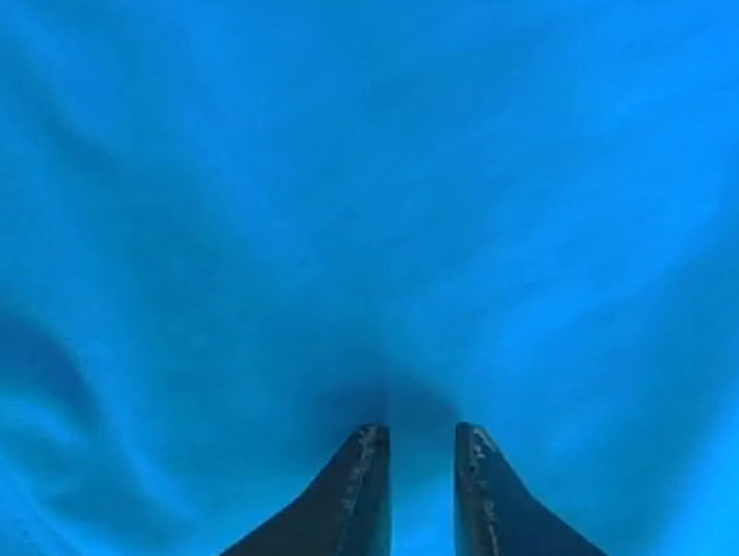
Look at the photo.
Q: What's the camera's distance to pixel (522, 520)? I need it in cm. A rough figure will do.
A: Roughly 10 cm.
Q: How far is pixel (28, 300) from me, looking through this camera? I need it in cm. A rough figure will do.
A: Roughly 14 cm.
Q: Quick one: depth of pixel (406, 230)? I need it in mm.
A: Roughly 147 mm.
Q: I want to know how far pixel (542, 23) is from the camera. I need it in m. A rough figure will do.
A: Roughly 0.14 m.
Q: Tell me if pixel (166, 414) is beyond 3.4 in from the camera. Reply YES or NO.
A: YES.
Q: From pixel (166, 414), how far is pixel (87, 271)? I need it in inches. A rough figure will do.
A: Roughly 1 in.
